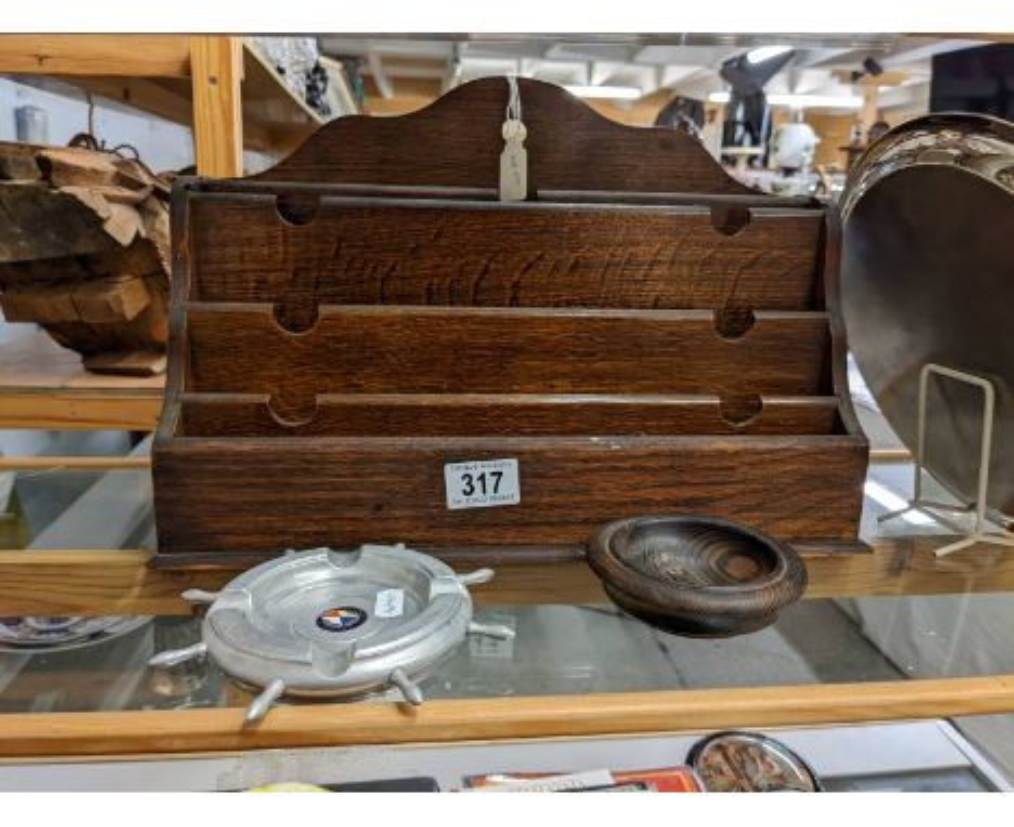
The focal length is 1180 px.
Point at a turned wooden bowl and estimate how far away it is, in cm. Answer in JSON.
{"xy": [696, 574], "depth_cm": 58.7}
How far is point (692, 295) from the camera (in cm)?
66.2
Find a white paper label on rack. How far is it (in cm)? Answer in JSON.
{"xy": [482, 483], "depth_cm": 61.4}
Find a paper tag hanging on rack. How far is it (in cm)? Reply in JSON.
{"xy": [514, 150], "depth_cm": 64.5}
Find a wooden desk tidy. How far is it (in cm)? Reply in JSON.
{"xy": [499, 345], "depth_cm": 63.9}
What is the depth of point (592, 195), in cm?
65.1
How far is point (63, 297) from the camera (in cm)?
86.0
